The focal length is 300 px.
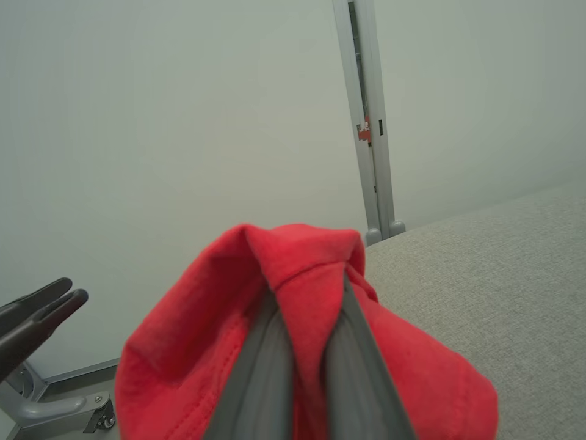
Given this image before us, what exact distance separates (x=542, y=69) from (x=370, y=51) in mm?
439

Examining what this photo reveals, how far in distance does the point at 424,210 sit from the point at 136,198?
691mm

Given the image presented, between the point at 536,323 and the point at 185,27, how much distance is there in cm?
68.1

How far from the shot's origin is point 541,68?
0.680 meters

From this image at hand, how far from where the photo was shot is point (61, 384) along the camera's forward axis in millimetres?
799

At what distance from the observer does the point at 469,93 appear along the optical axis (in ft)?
2.222

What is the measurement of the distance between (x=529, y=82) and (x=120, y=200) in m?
0.984

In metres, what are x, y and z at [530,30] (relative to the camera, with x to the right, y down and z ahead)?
(0.542, -0.434, 0.645)

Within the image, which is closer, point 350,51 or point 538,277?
point 538,277

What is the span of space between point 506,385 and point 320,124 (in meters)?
0.559

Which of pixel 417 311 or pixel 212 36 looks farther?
pixel 212 36

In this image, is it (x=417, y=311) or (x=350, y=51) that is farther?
(x=350, y=51)

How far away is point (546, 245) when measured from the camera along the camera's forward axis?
34.4cm

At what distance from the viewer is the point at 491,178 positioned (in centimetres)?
76.4

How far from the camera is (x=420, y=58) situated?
0.635 m

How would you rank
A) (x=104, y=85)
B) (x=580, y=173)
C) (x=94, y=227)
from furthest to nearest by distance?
(x=580, y=173), (x=94, y=227), (x=104, y=85)

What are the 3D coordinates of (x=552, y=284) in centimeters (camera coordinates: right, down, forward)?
(26.3, 6.5, 29.1)

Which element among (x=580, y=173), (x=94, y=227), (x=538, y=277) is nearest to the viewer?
(x=538, y=277)

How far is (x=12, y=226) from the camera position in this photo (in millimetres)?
628

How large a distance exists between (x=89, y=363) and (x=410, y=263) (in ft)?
2.781

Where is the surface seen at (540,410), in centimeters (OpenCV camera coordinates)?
(17.9, 13.8, 20.4)

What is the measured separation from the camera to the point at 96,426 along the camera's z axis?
0.647 metres

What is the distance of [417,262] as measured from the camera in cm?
39.7
